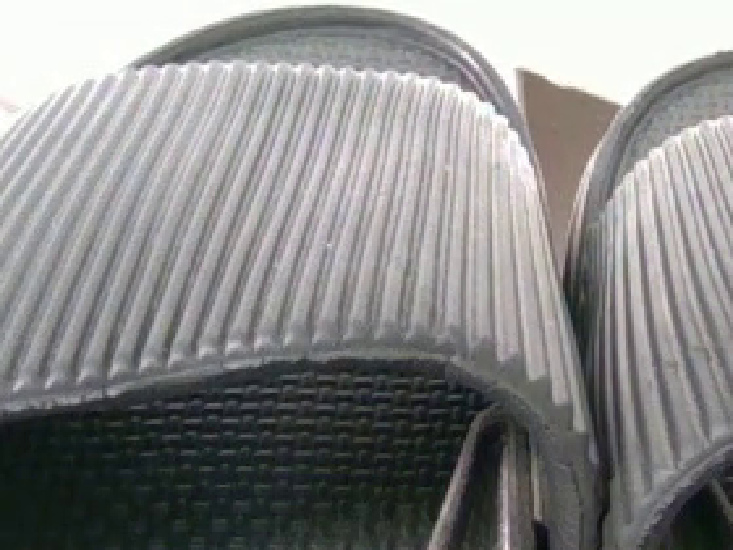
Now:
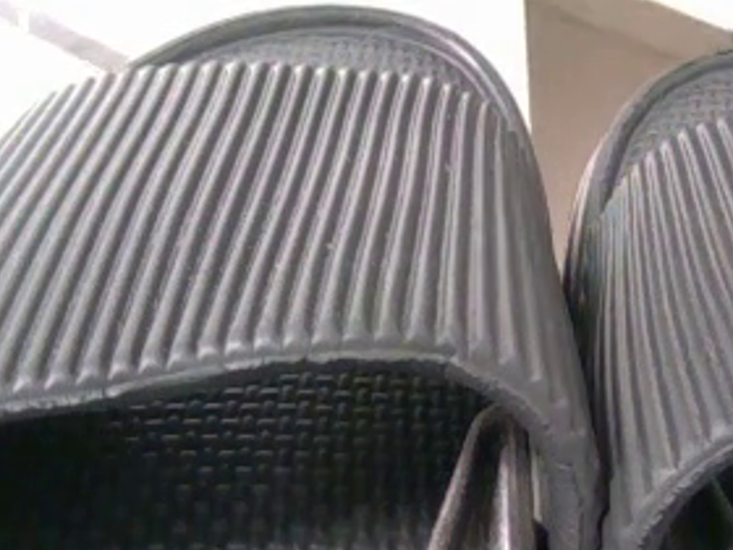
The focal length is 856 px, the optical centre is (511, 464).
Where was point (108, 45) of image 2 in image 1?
hidden
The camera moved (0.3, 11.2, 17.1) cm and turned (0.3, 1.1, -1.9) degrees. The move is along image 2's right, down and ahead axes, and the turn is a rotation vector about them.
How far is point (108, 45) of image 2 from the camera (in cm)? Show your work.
In image 1: hidden, so can't triangulate
Estimated depth ≈ 91.8 cm
